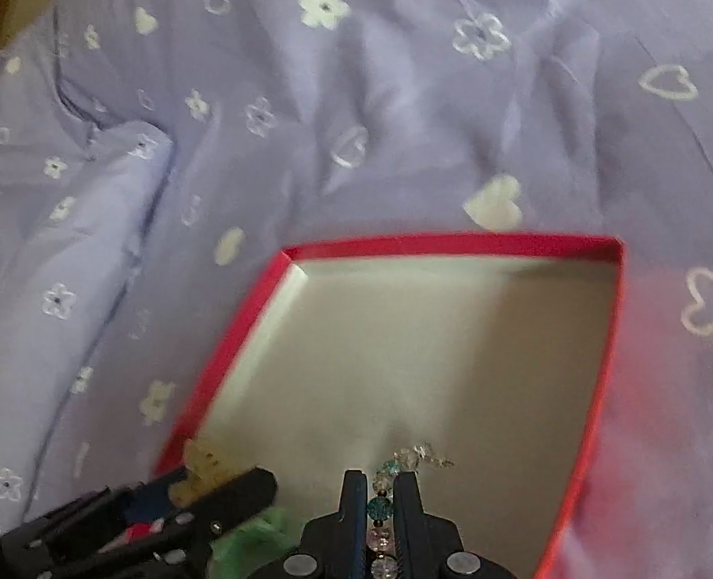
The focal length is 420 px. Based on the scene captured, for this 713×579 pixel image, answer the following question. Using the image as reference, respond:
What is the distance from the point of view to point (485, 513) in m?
0.129

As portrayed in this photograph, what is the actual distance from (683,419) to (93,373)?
1.798 feet

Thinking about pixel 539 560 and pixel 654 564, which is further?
pixel 539 560

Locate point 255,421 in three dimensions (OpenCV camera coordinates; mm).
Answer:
(-60, 75, 230)

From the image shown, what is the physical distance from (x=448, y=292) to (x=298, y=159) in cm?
22.8

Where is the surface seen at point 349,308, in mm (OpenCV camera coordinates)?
(-4, 11, 245)

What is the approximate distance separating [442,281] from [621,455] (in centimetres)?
12.5

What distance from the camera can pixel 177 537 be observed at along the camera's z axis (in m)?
0.114

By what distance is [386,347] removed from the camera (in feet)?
0.690

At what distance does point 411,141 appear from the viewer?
29.1cm

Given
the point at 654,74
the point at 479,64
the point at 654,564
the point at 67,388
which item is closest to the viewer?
the point at 654,564

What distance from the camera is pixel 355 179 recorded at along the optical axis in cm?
31.4

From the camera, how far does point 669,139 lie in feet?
0.551

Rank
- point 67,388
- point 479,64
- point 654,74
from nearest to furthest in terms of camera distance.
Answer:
point 654,74 → point 479,64 → point 67,388

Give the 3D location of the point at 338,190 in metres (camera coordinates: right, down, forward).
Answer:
(-0.014, -0.078, 0.321)

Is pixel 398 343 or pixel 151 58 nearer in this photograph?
pixel 398 343

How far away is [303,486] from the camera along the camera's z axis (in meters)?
0.182

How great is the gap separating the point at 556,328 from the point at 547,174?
10.4 centimetres

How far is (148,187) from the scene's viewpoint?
0.538 m

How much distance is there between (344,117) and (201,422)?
0.867 ft

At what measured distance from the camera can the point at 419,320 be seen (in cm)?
21.0

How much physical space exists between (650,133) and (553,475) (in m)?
0.187
